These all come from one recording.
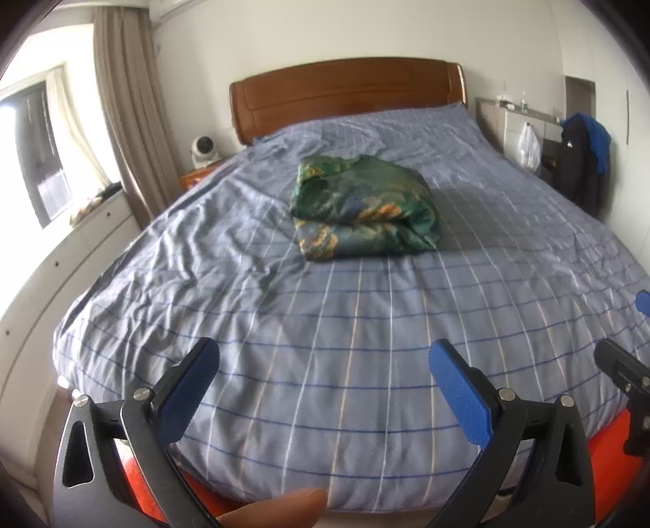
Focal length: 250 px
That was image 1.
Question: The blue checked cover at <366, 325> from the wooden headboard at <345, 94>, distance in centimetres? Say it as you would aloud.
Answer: One hundred seventy-nine centimetres.

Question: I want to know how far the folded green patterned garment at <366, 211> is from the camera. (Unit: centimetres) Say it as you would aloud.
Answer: Thirty-eight centimetres.

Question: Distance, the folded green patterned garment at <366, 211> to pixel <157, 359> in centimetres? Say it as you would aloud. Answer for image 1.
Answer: Forty centimetres.

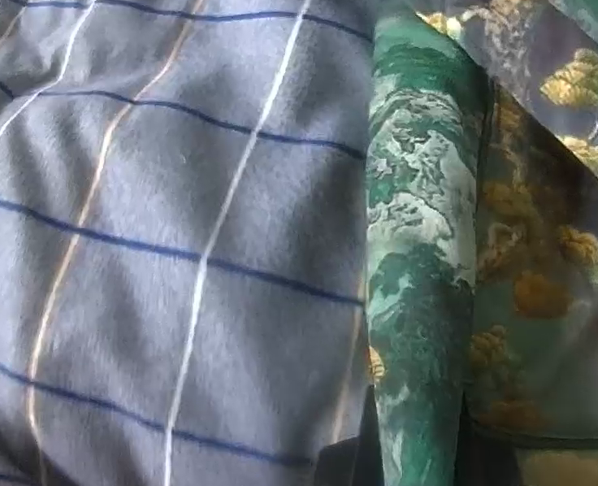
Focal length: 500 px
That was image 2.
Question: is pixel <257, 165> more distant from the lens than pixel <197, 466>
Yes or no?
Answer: Yes.

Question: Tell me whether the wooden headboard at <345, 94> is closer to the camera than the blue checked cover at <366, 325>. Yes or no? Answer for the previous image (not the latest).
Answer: No.

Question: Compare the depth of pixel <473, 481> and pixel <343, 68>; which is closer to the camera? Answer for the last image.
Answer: Pixel <473, 481>.

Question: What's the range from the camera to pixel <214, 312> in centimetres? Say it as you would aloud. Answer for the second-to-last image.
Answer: Thirty-seven centimetres.

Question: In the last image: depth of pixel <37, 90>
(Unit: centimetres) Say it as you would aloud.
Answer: Eighteen centimetres.

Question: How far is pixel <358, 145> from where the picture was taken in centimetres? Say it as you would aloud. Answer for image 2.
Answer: Fifteen centimetres.

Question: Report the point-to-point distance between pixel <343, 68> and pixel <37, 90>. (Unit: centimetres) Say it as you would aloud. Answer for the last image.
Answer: Twelve centimetres.

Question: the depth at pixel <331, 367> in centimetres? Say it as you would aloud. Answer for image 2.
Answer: Thirteen centimetres.

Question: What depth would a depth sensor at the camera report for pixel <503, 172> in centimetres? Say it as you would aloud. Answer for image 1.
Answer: Seventy-two centimetres.

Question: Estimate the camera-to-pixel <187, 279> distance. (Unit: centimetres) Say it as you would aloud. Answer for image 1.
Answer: Forty-five centimetres.

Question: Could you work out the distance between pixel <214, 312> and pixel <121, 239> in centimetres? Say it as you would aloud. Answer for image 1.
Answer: One hundred eighty-four centimetres.

